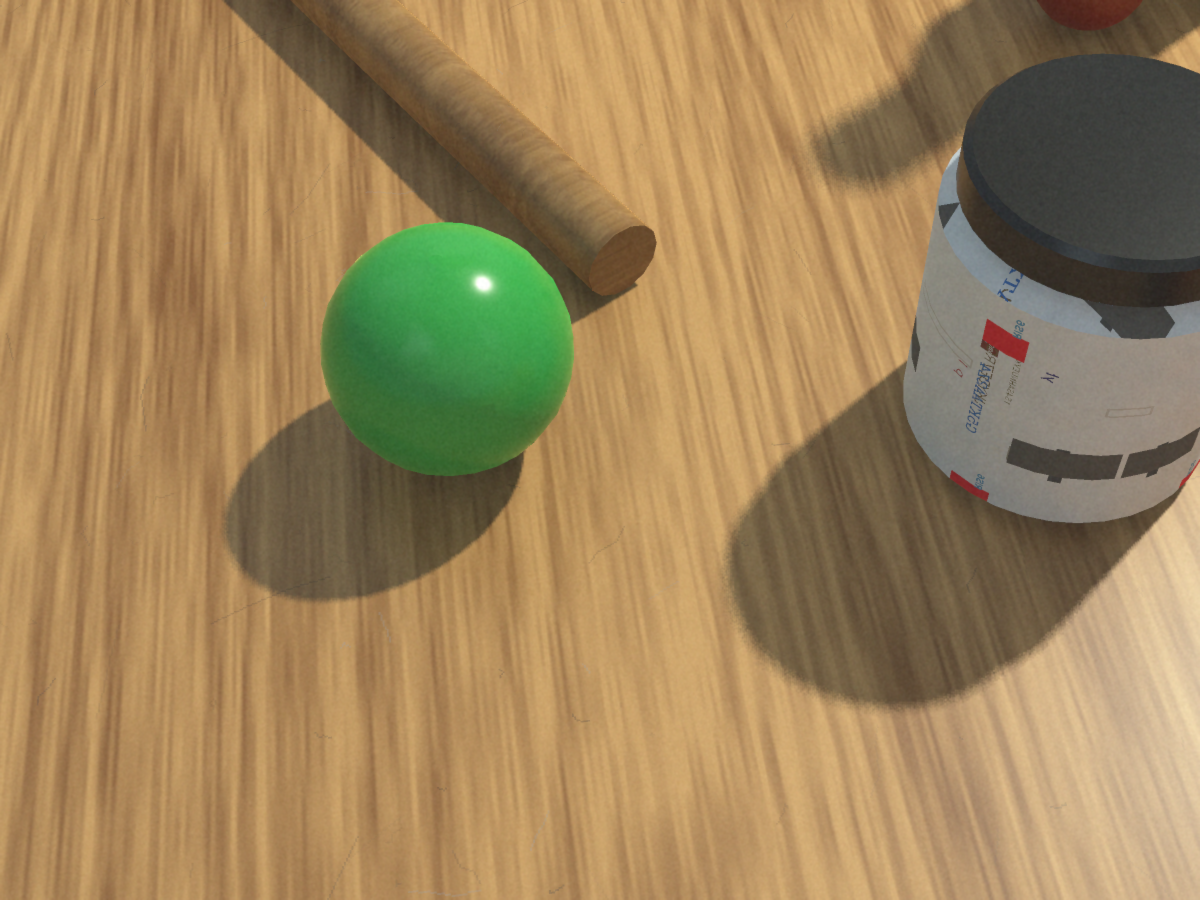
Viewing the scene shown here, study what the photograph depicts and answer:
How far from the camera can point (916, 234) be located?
513mm

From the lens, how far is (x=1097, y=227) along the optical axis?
37.6 cm

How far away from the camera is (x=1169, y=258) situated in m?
0.369

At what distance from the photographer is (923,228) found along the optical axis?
51.5 centimetres

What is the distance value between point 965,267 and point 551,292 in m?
0.105

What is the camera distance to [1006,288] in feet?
1.278

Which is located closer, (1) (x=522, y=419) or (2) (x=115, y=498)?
(1) (x=522, y=419)

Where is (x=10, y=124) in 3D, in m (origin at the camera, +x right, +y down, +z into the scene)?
(-0.196, -0.108, 0.554)

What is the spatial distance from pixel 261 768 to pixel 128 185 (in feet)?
0.720

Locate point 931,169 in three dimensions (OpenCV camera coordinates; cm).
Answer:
(10.6, -8.9, 53.2)

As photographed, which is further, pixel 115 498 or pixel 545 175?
pixel 545 175

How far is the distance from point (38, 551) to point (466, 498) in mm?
114

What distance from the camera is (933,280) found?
16.47 inches

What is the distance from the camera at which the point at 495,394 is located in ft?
1.360

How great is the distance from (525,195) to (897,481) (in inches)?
5.54

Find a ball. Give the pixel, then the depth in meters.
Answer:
(447, 349), 0.409 meters

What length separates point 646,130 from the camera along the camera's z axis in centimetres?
54.6

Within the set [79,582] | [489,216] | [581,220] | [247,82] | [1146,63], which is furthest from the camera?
[247,82]
